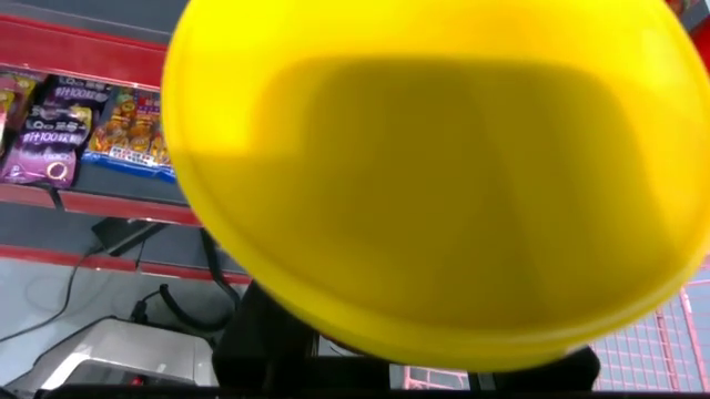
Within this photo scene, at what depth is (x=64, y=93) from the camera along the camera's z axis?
67.3 centimetres

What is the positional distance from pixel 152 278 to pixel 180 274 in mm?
99

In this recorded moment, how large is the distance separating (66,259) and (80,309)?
0.496ft

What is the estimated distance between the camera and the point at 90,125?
0.657 metres

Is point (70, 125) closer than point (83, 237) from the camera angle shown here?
Yes

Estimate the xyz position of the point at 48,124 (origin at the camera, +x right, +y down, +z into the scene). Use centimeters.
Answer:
(-54.6, -13.8, 64.9)

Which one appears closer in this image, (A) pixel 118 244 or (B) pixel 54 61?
(B) pixel 54 61

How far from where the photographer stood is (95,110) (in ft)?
2.184

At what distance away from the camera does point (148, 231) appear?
97.9cm

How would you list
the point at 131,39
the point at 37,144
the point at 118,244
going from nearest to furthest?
the point at 131,39 < the point at 37,144 < the point at 118,244

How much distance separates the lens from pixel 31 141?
24.93 inches

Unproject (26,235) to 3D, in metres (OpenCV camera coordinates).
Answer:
(-0.833, 0.088, 0.925)

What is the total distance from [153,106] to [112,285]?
620 mm

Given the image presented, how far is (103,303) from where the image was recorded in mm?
1007

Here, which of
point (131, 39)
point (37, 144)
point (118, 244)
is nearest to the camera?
point (131, 39)

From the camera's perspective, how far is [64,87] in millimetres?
680

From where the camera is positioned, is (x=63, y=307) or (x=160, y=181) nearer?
(x=160, y=181)

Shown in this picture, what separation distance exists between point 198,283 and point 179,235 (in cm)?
14.3

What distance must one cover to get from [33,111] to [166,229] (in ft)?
1.416

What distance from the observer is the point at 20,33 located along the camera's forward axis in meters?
0.271

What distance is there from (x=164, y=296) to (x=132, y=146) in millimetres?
498

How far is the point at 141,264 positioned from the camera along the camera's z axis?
3.220ft

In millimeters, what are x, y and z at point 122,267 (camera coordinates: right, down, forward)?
(-630, 184, 995)
